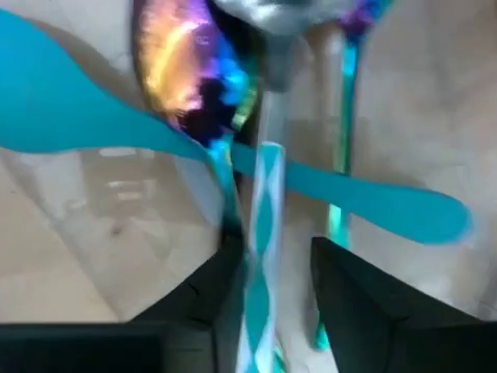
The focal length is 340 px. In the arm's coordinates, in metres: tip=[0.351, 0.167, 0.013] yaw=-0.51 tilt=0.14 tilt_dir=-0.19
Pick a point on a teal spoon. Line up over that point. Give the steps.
Teal spoon: at (46, 93)
Spot straight below the gripper: (274, 248)
Offset right in the picture: about -0.061 m
Offset up in the picture: about 0.050 m
Picture right, in the arm's axes = (cos(yaw), sin(yaw)) = (cos(-0.51), sin(-0.51)) = (0.873, -0.488)
Picture up, in the arm's axes = (-sin(yaw), cos(yaw)) = (0.488, 0.873)
Move = offset right * picture right + offset up * picture up = -0.061 * (0.873, -0.488) + 0.050 * (0.488, 0.873) = (-0.029, 0.073) m
Target = tip + move = (0.351, 0.167) + (-0.029, 0.073) = (0.322, 0.240) m
Length of the move = sqrt((-0.029)^2 + 0.073^2) = 0.079 m
Lined up before moving (within 0.02 m)? 0.079 >= 0.02, so no
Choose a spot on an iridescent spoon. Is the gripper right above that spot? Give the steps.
Iridescent spoon: at (181, 72)
Spot straight below the gripper: (274, 248)
Offset right in the picture: about -0.026 m
Offset up in the picture: about 0.054 m
Picture right, in the arm's axes = (cos(yaw), sin(yaw)) = (cos(-0.51), sin(-0.51)) = (0.873, -0.488)
Picture up, in the arm's axes = (-sin(yaw), cos(yaw)) = (0.488, 0.873)
Move = offset right * picture right + offset up * picture up = -0.026 * (0.873, -0.488) + 0.054 * (0.488, 0.873) = (0.004, 0.060) m
Target = tip + move = (0.351, 0.167) + (0.004, 0.060) = (0.355, 0.227) m
Length of the move = sqrt(0.004^2 + 0.060^2) = 0.060 m
Lined up (within 0.02 m)? 0.060 >= 0.02, so no
